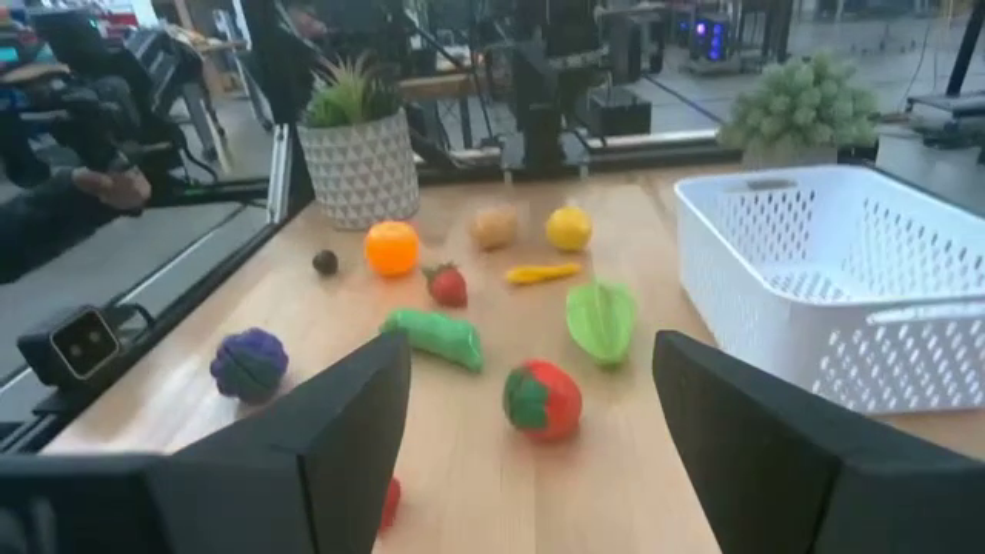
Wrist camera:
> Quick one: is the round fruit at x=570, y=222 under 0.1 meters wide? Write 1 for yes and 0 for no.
1
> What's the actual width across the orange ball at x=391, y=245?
0.050 meters.
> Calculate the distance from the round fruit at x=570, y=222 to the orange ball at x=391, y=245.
0.173 meters.
